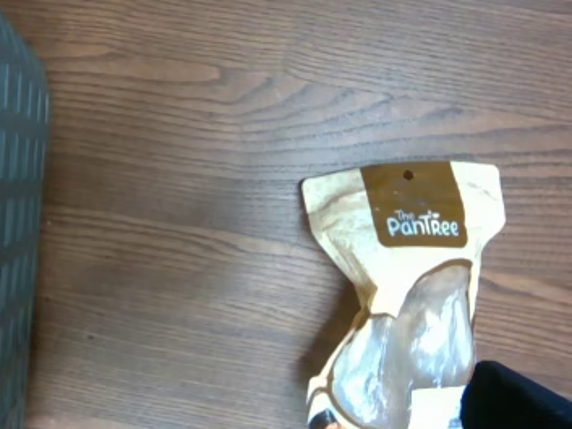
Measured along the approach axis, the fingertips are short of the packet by 0.260 m.
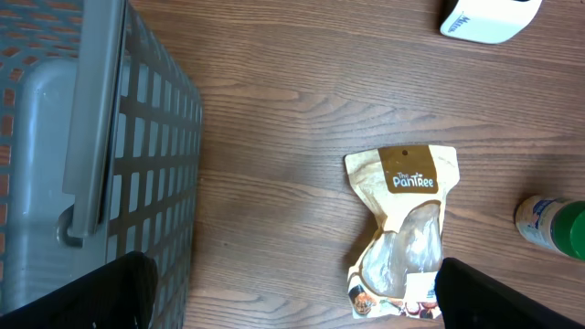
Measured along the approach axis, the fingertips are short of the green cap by 0.196 m.
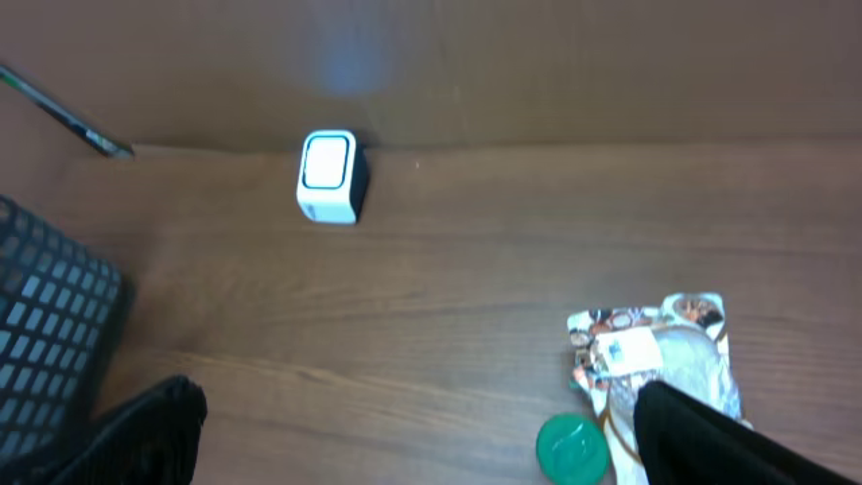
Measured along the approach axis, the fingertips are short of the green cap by 0.215 m.
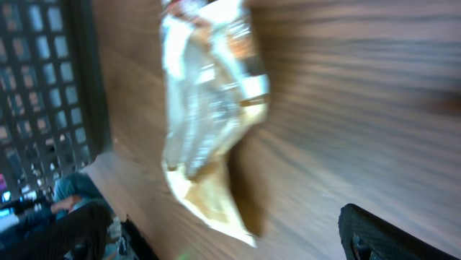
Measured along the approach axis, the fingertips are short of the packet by 0.086 m.
